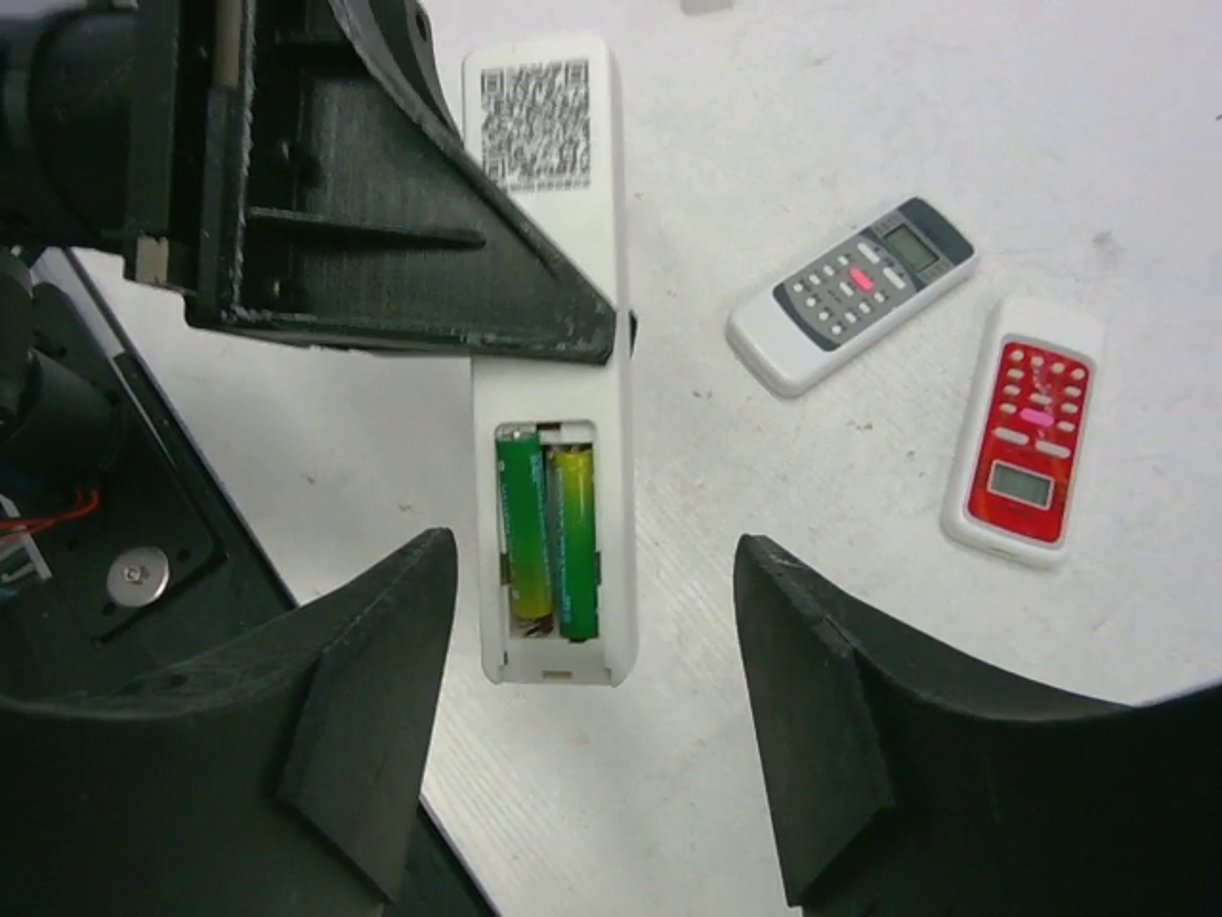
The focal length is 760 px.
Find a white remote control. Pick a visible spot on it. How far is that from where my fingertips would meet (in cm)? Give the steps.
Where the fingertips would meet: at (592, 550), depth ≈ 14.9 cm
White remote control: at (871, 281), depth ≈ 37.7 cm
Ahead = object depth − fingertip depth = 37.7 − 14.9 = 22.8 cm
Right of the fingertips ≈ 13.6 cm
Down from the fingertips ≈ -10.6 cm
Distance = √(ahead² + right² + down²) = √(22.8² + 13.6² + (-10.6)²) = 28.6 cm
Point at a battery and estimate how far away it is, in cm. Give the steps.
Pixel: (520, 447)
Edges: (518, 428), (534, 622)
Apparent span = √((534 − 518)² + (622 − 428)²) = 195 px
True span ≈ 4.5 cm
Distance from the camera = focal length × true span ÷ apparent span = 760 × 4.5 ÷ 195 = 17.5 cm
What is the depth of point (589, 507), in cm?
17.1
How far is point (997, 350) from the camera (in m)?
0.363
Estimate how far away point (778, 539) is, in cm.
35.2
